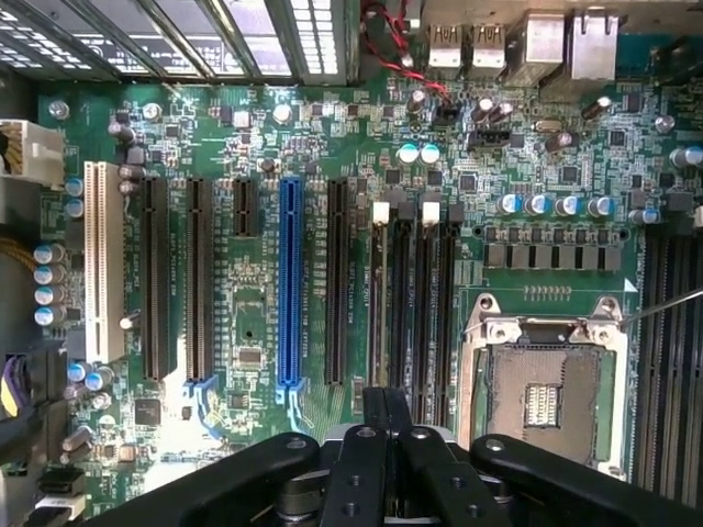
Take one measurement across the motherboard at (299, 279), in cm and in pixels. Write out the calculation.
Real size ≈ 27.2 cm
Edges: (37, 297), (643, 256)
Size in pixels = √((643 - 37)² + (297 - 256)²) = 607 px
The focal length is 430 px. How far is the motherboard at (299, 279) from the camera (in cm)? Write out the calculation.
Distance = focal length · real size / size in pixels = 430 · 27.2 / 607 = 19.3 cm
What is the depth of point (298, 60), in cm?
16.7
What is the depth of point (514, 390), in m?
0.198
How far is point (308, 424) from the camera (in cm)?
20.1
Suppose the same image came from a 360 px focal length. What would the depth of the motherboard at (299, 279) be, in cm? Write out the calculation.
Distance = focal length · real size / size in pixels = 360 · 27.2 / 607 = 16.1 cm
